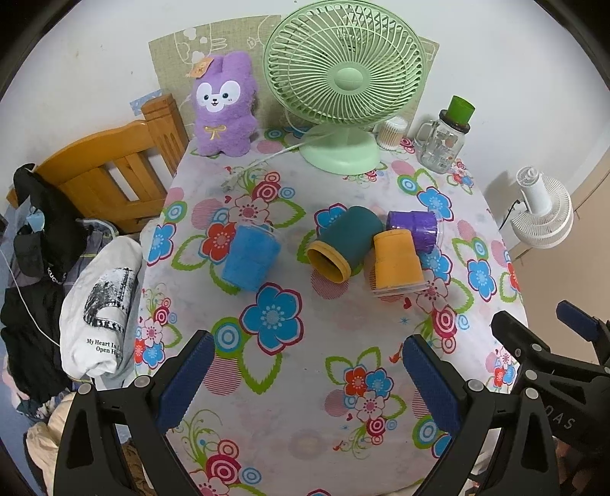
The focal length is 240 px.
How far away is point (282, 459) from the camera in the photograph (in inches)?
8.84

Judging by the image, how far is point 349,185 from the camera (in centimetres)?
41.4

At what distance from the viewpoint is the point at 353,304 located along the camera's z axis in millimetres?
320

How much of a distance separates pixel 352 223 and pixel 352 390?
0.738ft

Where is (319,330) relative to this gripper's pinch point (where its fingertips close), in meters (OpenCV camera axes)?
(0.017, 0.051, 0.172)

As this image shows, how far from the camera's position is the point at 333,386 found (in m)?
0.271

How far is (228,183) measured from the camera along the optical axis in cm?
40.2

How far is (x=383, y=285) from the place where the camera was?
28.1 centimetres

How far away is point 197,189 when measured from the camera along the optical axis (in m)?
0.399

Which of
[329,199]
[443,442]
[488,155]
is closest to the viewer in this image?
[443,442]

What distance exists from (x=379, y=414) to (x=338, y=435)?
6.1 centimetres

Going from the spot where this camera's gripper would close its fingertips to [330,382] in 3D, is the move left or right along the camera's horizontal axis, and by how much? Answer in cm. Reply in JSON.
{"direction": "right", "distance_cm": 3.1}

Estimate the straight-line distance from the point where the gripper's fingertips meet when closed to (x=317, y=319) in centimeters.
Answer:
18.2

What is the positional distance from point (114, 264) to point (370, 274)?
59.1cm

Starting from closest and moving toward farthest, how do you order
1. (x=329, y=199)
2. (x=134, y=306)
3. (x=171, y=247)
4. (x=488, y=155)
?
(x=171, y=247), (x=329, y=199), (x=134, y=306), (x=488, y=155)

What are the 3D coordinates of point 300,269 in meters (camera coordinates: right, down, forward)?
(-0.009, 0.005, 0.339)

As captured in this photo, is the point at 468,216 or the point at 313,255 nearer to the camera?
the point at 313,255

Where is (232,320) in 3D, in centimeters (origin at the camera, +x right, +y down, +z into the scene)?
(-10.2, 7.4, 30.3)

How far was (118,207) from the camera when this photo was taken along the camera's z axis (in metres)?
0.598

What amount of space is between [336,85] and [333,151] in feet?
0.645

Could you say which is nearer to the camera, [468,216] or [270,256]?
[270,256]

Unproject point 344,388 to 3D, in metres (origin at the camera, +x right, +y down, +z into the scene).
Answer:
(0.049, 0.158, 0.271)

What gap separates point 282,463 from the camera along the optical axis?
222 millimetres

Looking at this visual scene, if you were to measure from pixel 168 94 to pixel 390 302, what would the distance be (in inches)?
23.19

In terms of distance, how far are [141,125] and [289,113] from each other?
352 millimetres

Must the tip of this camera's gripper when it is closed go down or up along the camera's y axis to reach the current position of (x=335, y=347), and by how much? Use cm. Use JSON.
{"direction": "down", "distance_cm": 7.2}
